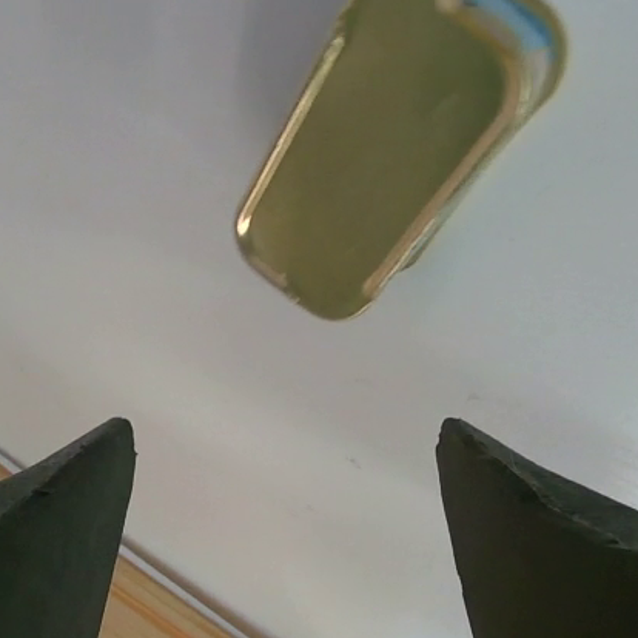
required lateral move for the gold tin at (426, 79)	right
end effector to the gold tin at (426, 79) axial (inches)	2.5
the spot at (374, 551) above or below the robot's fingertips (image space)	below
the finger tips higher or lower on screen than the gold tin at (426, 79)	lower
